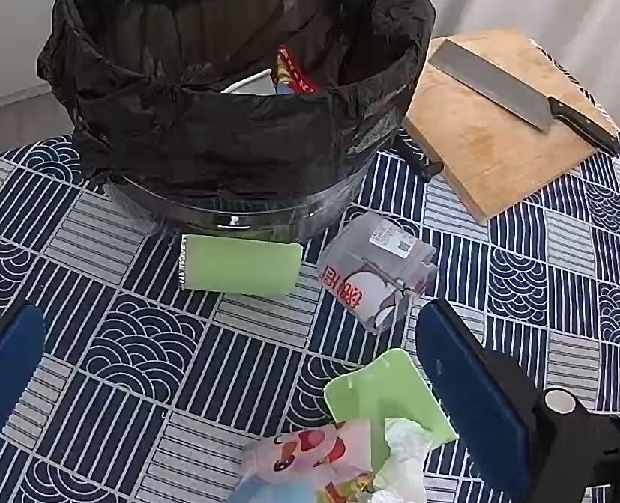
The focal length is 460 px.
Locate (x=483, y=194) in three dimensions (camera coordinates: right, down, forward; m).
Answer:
(0.177, -0.052, 0.445)

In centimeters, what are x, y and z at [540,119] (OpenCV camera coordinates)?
(30.0, -15.2, 52.1)

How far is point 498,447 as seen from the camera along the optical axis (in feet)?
0.26

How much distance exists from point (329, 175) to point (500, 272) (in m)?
0.24

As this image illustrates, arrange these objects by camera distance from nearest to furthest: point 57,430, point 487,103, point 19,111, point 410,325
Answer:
point 57,430
point 410,325
point 487,103
point 19,111

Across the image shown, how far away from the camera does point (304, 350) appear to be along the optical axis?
348 mm

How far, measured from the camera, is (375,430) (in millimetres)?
303

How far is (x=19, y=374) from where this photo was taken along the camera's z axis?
8.8cm

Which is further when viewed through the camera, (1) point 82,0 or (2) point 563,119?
(2) point 563,119

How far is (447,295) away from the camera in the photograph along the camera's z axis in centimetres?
39.7

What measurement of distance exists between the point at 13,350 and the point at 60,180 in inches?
13.24

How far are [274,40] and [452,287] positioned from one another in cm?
27.5

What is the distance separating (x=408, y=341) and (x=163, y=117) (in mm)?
263

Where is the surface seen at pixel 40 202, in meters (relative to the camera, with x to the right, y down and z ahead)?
(-0.235, -0.037, 0.354)

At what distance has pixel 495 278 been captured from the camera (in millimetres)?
418

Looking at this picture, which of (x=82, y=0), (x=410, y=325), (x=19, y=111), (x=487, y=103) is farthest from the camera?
(x=19, y=111)

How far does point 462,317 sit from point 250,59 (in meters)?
0.31

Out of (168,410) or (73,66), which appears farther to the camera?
(168,410)

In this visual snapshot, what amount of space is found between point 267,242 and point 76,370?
0.551ft

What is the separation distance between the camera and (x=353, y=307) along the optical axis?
1.091 feet

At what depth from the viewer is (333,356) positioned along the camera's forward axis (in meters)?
0.35

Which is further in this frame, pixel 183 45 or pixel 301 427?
pixel 183 45

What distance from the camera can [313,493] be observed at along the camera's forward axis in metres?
0.23
